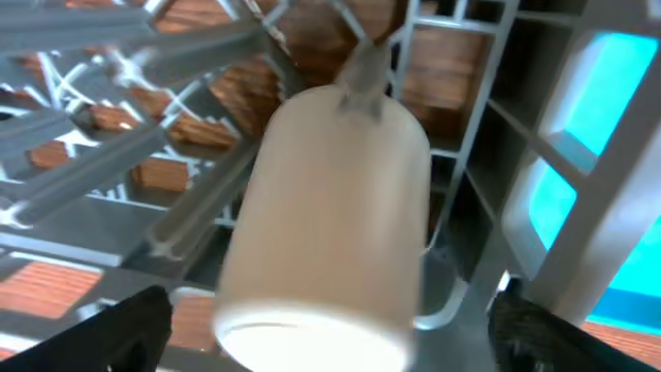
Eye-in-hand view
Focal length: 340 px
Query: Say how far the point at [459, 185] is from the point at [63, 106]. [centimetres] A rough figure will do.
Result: 20 cm
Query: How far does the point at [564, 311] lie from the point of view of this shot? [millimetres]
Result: 77 mm
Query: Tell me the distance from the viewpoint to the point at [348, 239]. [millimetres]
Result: 83 mm
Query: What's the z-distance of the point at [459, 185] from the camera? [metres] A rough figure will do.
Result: 0.16 m
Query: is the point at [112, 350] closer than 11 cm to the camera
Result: yes
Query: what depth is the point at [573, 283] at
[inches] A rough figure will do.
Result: 3 in
